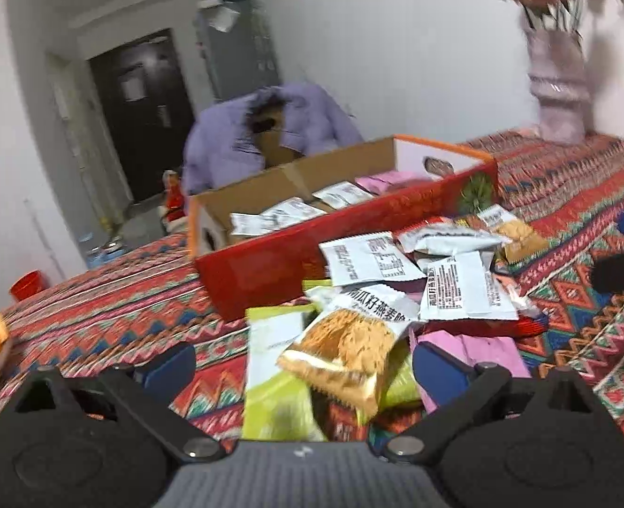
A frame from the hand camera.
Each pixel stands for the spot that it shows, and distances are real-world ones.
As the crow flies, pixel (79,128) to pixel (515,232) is 3919 millimetres.
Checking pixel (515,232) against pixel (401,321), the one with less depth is pixel (401,321).
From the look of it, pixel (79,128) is 2915 millimetres from the camera.
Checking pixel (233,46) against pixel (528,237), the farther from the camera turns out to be pixel (233,46).
